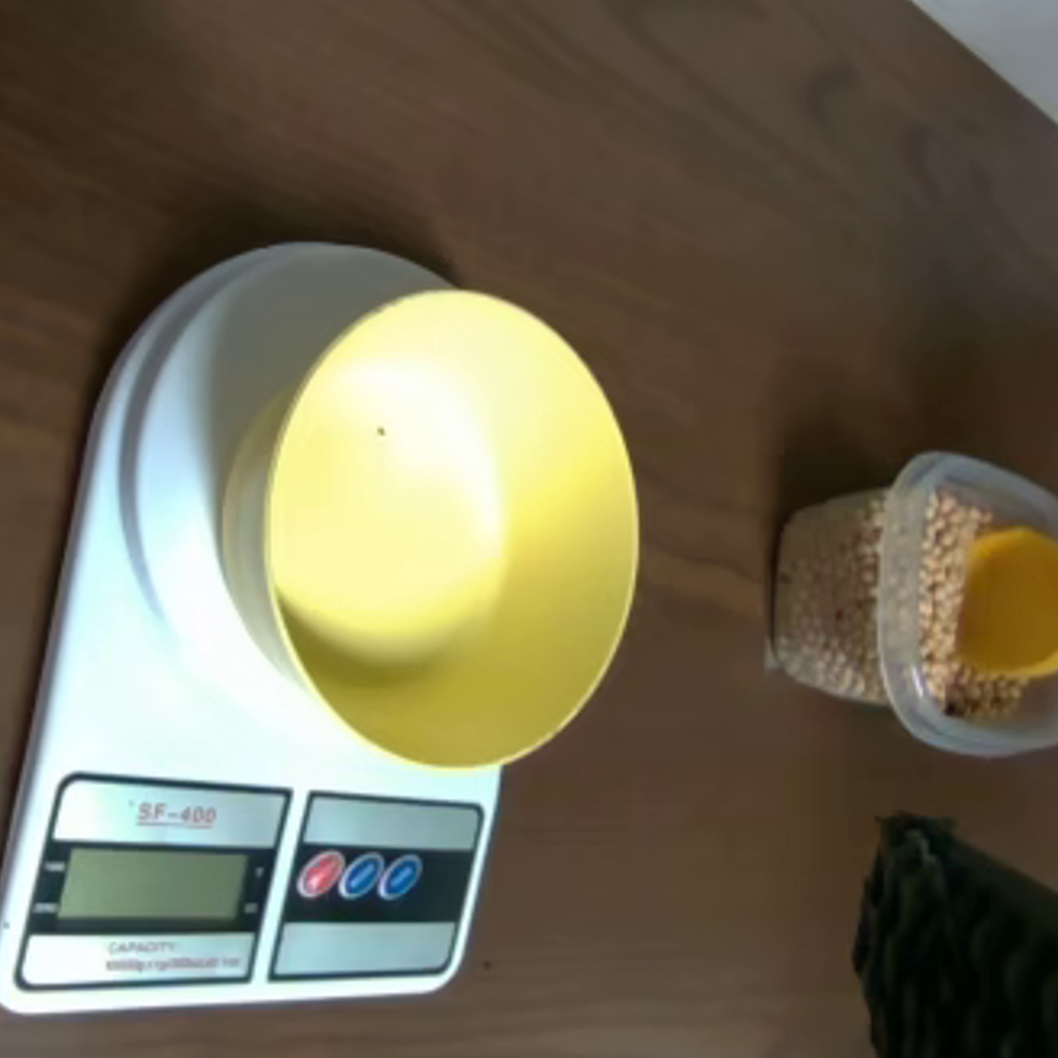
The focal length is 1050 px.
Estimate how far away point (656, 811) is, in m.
0.416
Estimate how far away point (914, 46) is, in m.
0.562
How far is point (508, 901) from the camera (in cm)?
37.0
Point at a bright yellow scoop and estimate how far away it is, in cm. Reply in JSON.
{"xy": [1033, 617], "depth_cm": 44.6}
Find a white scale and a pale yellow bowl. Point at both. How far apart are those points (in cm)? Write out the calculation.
White scale: at (246, 862), depth ~ 29.1 cm
Pale yellow bowl: at (430, 488), depth ~ 30.5 cm
Gap across the image ~ 11.6 cm
Depth gap = 30.5 - 29.1 = 1.4 cm
Straight-line distance = sqrt(gap across the image**2 + depth gap**2) = sqrt(11.6**2 + 1.4**2) = 11.7 cm
